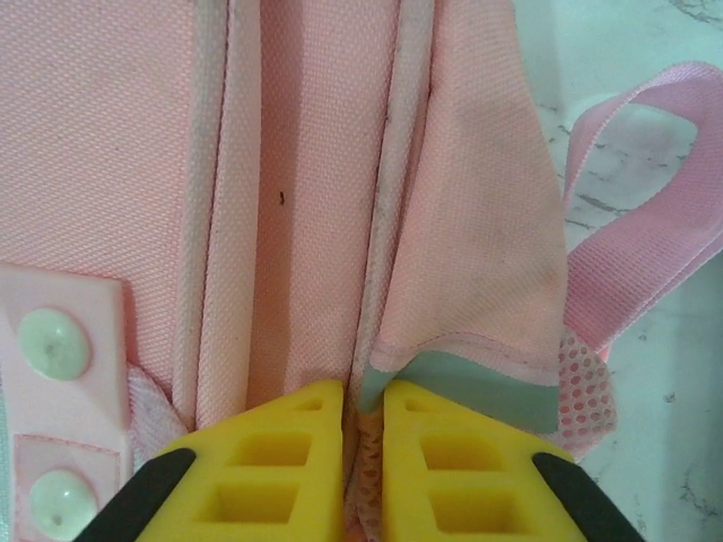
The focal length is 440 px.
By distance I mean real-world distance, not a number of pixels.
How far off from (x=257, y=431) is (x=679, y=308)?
0.478ft

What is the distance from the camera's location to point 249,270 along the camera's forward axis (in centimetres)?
7.4

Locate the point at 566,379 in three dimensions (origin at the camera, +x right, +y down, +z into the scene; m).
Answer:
(0.044, 0.024, 0.094)

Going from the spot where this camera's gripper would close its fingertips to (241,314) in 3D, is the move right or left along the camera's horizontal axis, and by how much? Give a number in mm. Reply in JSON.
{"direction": "left", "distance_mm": 21}

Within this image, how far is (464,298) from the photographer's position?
0.079 metres

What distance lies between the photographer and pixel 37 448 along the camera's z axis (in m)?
0.086

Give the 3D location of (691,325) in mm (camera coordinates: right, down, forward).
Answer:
(111, 19, 147)

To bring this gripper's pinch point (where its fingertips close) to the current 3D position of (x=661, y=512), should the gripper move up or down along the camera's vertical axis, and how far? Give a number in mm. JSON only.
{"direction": "down", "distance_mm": 52}

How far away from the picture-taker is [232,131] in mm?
66

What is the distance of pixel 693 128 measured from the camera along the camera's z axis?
0.478 ft

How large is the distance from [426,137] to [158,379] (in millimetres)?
64

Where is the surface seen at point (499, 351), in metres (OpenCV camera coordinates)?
(0.026, 0.016, 0.083)

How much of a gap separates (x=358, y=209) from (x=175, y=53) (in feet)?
0.121

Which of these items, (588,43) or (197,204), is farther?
(588,43)

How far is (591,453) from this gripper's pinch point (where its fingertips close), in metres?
0.099

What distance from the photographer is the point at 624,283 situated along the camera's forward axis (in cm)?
10.5

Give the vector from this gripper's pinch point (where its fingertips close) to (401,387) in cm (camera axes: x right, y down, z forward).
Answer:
(0.7, -0.6, -0.9)

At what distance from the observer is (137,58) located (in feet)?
0.224

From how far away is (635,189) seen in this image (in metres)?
0.146

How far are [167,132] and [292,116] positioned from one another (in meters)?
0.020

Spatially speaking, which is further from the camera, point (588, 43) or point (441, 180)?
point (588, 43)

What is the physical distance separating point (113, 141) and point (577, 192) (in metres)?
0.135

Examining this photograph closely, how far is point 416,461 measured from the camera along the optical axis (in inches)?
2.46
